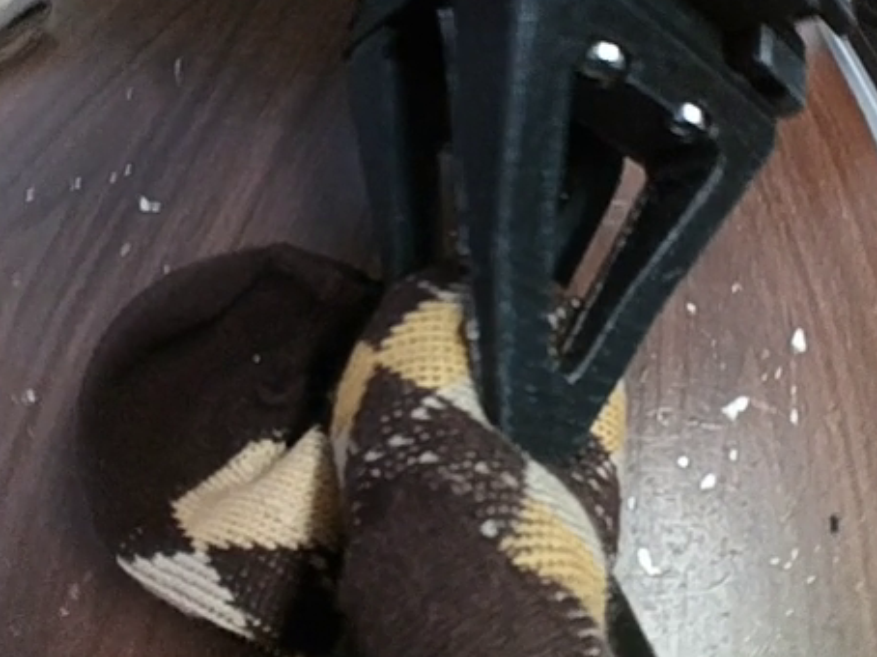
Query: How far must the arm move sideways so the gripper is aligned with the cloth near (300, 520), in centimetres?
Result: left: 2.9 centimetres
